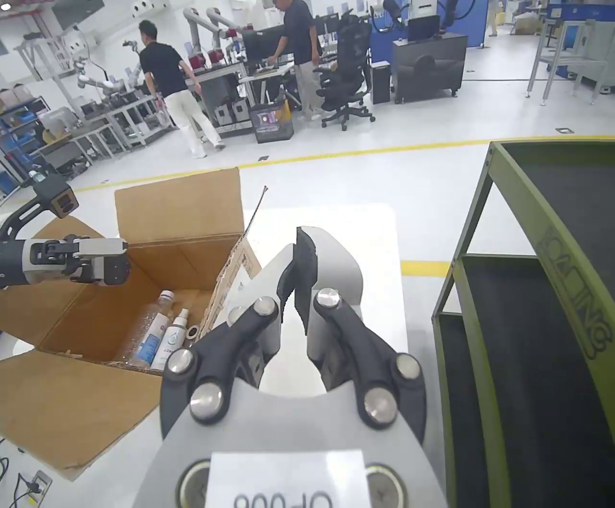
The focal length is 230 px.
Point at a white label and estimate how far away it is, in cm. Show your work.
Pixel: (317, 478)
Opposite edges: (208, 479), (366, 479)
Span in pixels = 366 - 208 = 158 px
True span ~ 3.3 cm
Depth = focal length * true span / span in pixels = 230 * 3.3 / 158 = 4.8 cm
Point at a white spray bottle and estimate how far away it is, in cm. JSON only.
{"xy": [174, 337], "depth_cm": 44.6}
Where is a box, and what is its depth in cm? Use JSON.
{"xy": [199, 212], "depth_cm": 41.4}
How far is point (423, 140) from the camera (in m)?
2.153
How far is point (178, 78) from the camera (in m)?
2.562
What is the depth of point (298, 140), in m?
2.855
